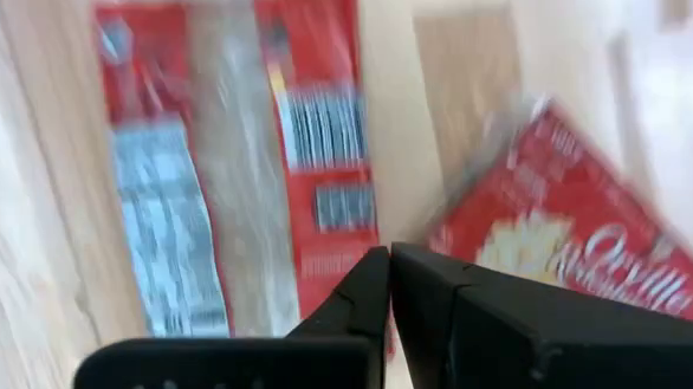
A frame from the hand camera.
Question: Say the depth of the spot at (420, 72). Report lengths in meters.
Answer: 0.184 m.

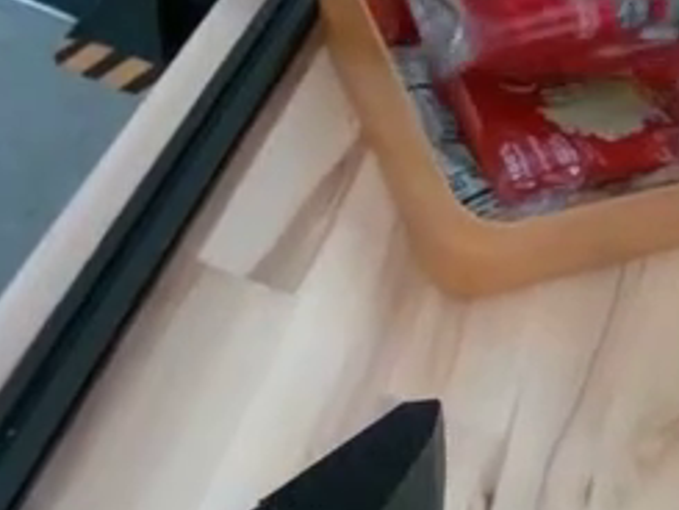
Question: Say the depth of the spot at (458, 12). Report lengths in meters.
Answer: 0.367 m.

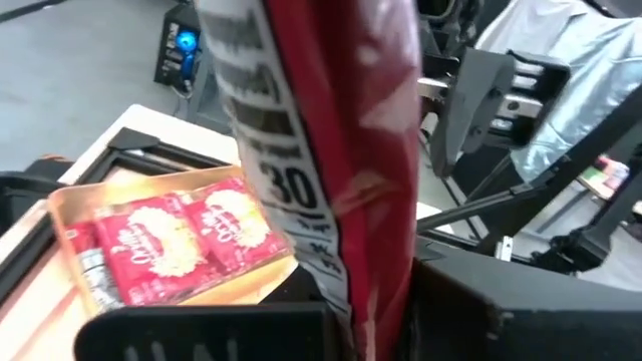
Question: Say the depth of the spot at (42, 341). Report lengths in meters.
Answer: 0.294 m.

